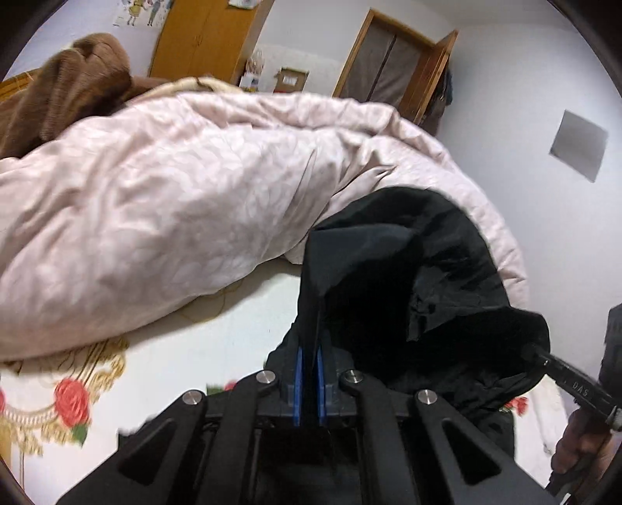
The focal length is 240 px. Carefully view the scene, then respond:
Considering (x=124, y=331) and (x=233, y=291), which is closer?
(x=124, y=331)

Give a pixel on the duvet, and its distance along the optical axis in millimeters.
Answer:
[186,194], 199 millimeters

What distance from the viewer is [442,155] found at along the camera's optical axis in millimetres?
617

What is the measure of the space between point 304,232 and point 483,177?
5.542 ft

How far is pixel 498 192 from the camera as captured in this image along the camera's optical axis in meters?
1.162

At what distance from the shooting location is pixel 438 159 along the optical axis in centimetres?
61.7

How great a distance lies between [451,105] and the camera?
156.8 cm

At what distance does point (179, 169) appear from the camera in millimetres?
200

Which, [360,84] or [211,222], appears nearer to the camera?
[211,222]

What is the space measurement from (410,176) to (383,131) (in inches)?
11.38

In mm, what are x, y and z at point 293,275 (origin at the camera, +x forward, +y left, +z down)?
(411, 24, 16)

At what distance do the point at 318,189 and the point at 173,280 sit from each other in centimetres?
21.9

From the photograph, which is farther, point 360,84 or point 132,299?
point 360,84

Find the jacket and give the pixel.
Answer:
[408, 280]

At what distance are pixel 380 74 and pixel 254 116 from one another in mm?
2745

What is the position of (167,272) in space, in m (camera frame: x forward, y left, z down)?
(0.211, 0.141, 0.006)

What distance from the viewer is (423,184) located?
1.174 ft

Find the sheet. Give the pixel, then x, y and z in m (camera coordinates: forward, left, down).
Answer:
[218,349], at (0.270, 0.111, 0.104)

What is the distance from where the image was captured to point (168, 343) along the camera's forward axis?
0.249 meters

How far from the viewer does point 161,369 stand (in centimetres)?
22.2
